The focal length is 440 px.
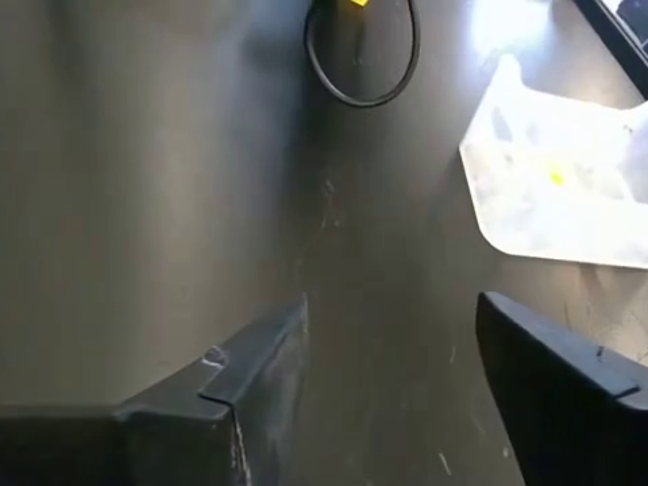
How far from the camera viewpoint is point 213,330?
25.9 cm

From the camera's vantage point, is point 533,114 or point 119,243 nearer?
point 119,243

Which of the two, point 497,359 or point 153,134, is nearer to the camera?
point 497,359

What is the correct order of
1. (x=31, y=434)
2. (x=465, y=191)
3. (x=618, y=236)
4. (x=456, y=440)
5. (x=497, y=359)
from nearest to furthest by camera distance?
(x=31, y=434)
(x=497, y=359)
(x=456, y=440)
(x=618, y=236)
(x=465, y=191)

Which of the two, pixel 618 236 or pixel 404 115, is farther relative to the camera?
pixel 404 115

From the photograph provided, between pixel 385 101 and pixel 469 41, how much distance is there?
0.592 feet

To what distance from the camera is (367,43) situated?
0.445m

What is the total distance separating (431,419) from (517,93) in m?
0.271

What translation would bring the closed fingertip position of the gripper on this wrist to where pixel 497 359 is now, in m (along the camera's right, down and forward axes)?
(0.017, 0.007, -0.017)

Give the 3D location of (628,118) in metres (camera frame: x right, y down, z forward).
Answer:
(0.286, -0.118, 0.384)

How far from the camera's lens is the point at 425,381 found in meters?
0.269

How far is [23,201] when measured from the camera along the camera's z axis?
0.276 m

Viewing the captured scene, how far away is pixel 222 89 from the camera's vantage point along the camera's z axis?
0.364 metres

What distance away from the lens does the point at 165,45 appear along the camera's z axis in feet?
1.235

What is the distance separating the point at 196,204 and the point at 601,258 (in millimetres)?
318

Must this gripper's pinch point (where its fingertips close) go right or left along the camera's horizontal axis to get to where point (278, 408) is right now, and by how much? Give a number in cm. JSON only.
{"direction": "left", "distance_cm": 2.8}

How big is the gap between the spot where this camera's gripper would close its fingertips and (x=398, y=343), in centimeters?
17.9

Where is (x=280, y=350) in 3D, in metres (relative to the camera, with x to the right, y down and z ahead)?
(-0.007, 0.019, 0.078)

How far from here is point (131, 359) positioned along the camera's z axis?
0.241 m

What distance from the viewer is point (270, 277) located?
0.284 meters

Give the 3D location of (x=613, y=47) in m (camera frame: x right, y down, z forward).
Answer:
(0.408, -0.275, 0.575)

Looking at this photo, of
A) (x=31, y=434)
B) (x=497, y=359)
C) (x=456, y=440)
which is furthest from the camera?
(x=456, y=440)

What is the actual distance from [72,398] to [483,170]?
309 millimetres

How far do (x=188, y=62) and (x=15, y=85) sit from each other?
0.121 meters

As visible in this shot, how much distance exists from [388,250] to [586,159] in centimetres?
25.6

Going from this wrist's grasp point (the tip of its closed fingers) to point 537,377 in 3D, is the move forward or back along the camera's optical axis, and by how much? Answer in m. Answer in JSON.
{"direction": "back", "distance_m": 0.034}

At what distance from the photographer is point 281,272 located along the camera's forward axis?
0.944 ft
